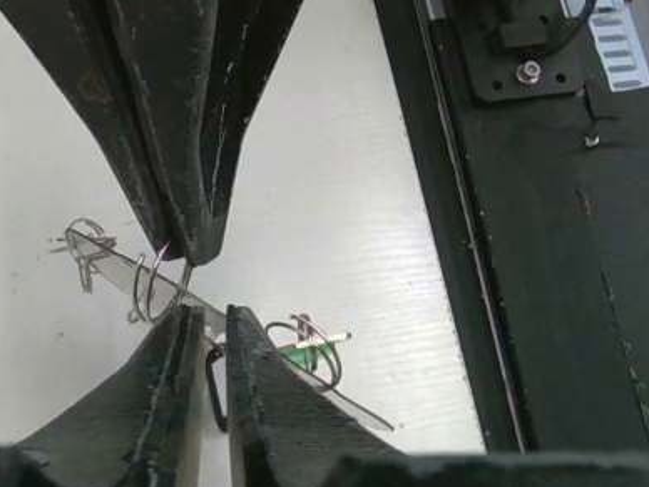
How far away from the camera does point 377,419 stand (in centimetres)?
39.2

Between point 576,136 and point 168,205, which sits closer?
point 168,205

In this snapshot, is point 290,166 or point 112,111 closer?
point 112,111

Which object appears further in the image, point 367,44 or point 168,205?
point 367,44

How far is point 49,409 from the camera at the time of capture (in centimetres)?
36.6

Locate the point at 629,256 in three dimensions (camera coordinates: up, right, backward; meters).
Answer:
(-0.007, 0.171, -0.441)

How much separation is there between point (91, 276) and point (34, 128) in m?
0.095

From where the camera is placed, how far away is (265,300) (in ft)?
1.311

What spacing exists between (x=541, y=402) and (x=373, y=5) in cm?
25.1

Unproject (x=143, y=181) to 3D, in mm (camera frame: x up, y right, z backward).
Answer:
(12, -36, -139)

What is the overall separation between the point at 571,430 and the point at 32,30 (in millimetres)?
371

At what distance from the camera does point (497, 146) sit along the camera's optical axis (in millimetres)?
444

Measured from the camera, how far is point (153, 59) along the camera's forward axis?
4.48 inches

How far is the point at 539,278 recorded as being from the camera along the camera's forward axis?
16.89 inches

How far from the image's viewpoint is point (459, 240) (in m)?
0.435

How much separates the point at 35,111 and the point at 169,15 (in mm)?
333

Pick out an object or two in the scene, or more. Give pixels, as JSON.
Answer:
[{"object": "thin grey strip", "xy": [126, 268]}]

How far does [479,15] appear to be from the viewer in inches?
17.91
